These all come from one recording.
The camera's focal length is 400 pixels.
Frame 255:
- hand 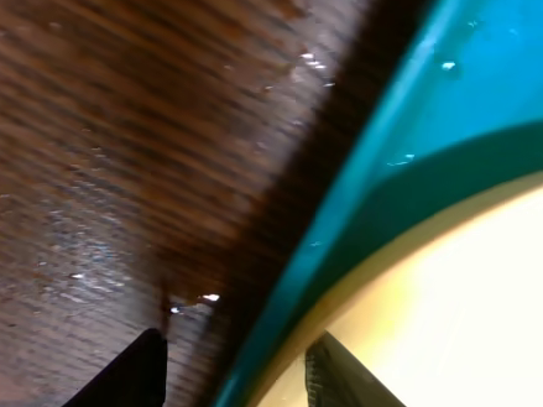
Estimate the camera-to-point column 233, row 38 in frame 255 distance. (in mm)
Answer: 78 mm from the camera.
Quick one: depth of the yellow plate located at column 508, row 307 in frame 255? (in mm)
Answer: It's about 101 mm away.
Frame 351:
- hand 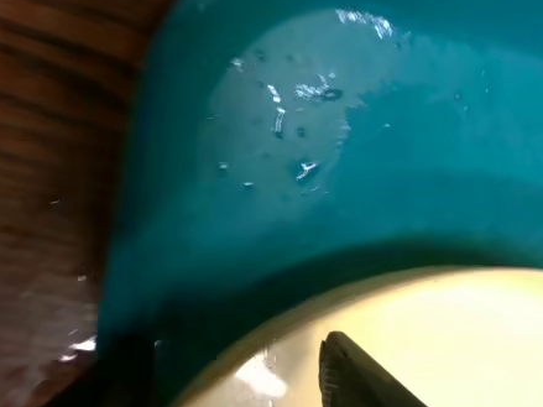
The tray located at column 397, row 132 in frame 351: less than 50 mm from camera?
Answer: no
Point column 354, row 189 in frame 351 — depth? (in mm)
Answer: It's 103 mm away.
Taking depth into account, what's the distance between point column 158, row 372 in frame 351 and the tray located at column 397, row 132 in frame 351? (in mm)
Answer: About 87 mm.
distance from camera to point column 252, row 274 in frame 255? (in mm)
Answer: Point column 252, row 274 in frame 255 sits about 96 mm away.
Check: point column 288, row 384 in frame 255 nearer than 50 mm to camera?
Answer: no
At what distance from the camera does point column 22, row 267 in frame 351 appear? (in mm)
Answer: Somewhere near 93 mm.
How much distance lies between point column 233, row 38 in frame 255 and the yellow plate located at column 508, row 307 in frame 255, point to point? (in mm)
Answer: They're about 89 mm apart.
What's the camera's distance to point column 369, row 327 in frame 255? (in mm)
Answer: It's roughly 98 mm from the lens.
